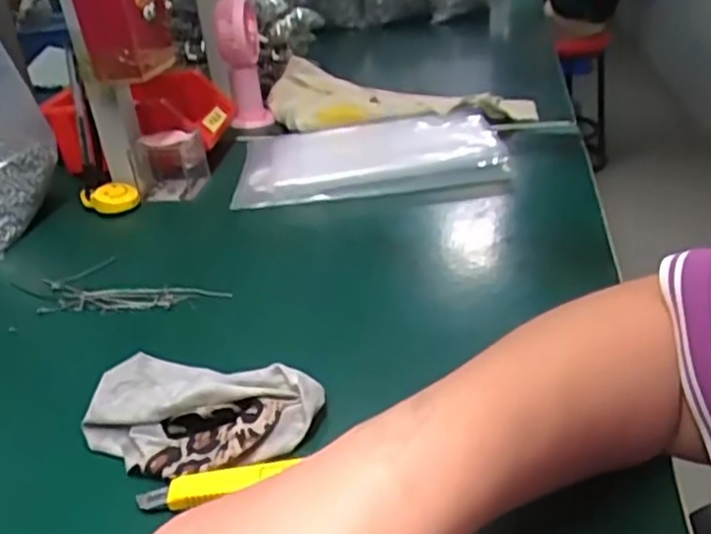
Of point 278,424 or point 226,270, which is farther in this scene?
point 226,270

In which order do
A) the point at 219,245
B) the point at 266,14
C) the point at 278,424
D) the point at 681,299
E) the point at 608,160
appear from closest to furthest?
the point at 681,299
the point at 278,424
the point at 219,245
the point at 266,14
the point at 608,160

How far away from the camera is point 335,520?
0.205 metres

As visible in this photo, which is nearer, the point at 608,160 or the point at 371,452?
the point at 371,452

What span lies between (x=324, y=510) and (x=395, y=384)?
1.254 ft

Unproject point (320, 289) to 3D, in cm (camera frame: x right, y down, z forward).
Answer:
(-2.9, 1.9, 58.0)

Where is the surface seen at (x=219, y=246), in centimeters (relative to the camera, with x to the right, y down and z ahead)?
(-11.5, -1.7, 58.2)

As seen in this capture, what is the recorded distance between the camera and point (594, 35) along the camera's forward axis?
87.25 inches

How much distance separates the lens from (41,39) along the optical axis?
132.5cm

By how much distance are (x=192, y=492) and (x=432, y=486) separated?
6.53 inches

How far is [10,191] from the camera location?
0.635 metres

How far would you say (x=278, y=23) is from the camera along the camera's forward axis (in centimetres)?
98.3

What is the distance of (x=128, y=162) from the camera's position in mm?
684

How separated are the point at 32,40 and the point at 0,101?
2.906ft

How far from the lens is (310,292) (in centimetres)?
58.2

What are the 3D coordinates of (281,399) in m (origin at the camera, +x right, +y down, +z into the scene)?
(-0.041, 0.073, 0.379)

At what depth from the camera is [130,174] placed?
69.5 centimetres

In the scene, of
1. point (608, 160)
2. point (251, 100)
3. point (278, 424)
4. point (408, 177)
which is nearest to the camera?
point (278, 424)

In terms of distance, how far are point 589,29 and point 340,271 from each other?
194.5 centimetres

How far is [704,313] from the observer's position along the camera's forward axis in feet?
0.964

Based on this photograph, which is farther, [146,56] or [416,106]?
[416,106]

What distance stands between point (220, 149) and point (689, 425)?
61.0cm

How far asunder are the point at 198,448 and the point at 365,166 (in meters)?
0.363
